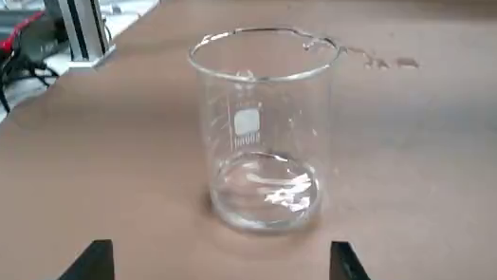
(1) Sideways move to line up with the liquid at (x=264, y=192), please. I need it in inches. Reply in plain English.
Solution: 0.9 inches right, roughly.
(2) Please estimate how far the liquid at (x=264, y=192) lies ahead of the gripper tips along its pointing axis. I need it in inches. Reply in plain English.
Solution: About 5.1 inches.
